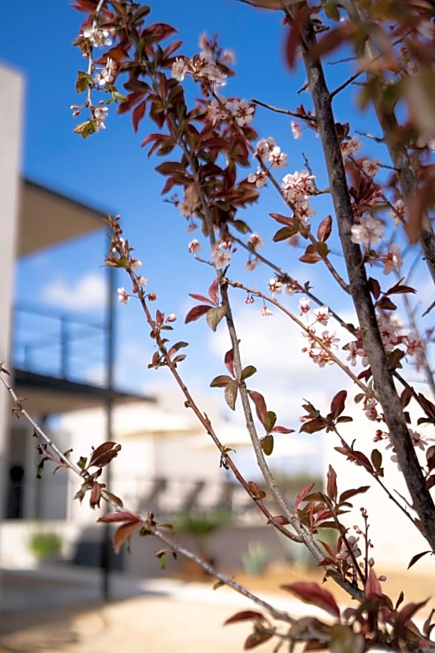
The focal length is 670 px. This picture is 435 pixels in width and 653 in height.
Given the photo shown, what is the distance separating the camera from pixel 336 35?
48 centimetres

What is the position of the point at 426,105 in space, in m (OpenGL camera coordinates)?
(0.11, 0.12, -0.36)

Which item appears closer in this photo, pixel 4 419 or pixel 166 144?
pixel 166 144

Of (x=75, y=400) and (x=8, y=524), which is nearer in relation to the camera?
(x=75, y=400)

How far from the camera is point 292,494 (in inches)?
457

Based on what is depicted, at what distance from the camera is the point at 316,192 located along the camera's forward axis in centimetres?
93

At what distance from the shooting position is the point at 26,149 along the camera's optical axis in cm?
675

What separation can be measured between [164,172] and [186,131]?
0.22 feet

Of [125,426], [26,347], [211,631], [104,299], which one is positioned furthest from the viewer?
[125,426]

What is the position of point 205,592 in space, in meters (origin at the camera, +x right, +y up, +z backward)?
(-0.12, -2.78, -6.98)

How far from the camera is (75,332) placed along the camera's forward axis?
844cm

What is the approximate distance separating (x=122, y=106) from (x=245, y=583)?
7251 mm

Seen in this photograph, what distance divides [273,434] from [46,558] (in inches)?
382

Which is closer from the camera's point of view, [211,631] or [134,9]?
[134,9]

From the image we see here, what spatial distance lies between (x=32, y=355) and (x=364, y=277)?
8768mm

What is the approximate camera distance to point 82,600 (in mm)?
6535

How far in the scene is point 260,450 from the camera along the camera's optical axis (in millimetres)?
866

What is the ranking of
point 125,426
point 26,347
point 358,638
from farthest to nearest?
point 125,426, point 26,347, point 358,638

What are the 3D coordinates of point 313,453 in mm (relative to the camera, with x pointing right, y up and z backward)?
(1806, -2384, -12477)

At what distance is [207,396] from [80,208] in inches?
641

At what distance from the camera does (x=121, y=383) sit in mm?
8523

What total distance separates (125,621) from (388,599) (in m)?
5.29

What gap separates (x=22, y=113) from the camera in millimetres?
6648
